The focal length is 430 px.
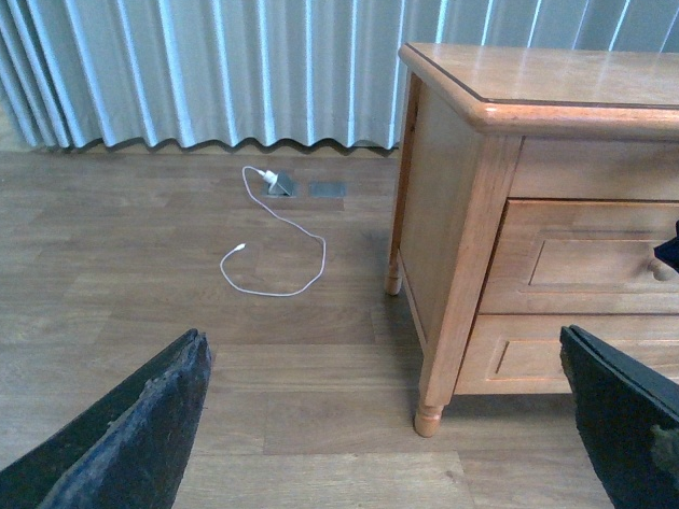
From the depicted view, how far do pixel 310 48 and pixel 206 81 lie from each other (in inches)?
16.12

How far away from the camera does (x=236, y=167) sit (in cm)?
162.0

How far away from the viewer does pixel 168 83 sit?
5.181 feet

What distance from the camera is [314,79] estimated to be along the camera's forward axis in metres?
1.635

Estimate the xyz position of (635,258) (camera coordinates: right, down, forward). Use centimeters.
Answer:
(32.8, 0.5, 47.4)

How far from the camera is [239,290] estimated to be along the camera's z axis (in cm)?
97.8

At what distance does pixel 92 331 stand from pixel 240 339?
302mm

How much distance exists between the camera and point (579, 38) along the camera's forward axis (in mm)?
1476

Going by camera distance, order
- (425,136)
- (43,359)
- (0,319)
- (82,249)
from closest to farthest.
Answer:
1. (425,136)
2. (43,359)
3. (0,319)
4. (82,249)

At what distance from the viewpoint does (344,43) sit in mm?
1572

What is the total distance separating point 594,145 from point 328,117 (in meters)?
1.462

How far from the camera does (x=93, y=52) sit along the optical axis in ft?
4.939

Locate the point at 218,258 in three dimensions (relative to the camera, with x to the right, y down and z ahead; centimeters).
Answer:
(-30.7, 1.1, 108.7)

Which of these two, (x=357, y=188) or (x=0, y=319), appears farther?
(x=357, y=188)

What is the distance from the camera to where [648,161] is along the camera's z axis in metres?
0.408

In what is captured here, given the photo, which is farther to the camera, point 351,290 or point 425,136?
point 351,290

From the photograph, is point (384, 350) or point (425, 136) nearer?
point (425, 136)

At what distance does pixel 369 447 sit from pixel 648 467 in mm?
632

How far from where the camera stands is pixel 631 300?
50.9 cm

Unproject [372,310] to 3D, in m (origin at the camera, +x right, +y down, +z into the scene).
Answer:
(0.071, 0.121, 0.929)

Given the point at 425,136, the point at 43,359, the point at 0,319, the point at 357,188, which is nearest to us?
the point at 425,136

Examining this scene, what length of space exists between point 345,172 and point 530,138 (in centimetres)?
124.6

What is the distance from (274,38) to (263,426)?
1364 millimetres
